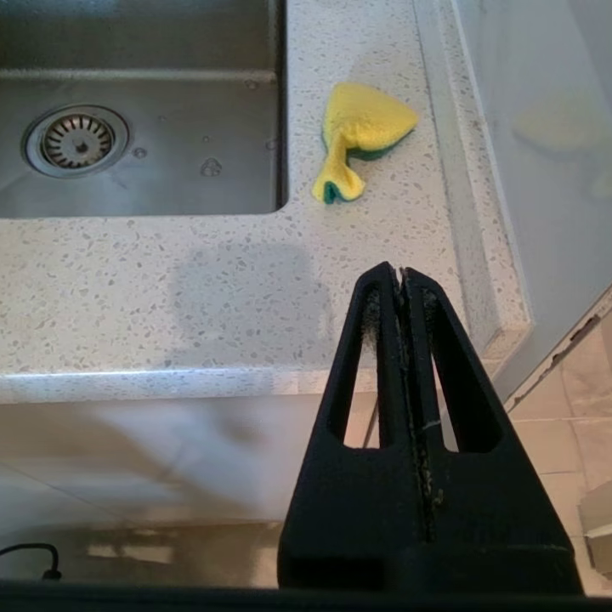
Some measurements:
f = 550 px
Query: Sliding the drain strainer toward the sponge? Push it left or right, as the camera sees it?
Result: right
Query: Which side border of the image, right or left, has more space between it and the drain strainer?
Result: right
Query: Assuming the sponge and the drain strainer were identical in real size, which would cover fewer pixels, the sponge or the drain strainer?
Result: the drain strainer
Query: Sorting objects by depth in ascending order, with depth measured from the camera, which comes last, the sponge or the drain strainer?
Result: the drain strainer
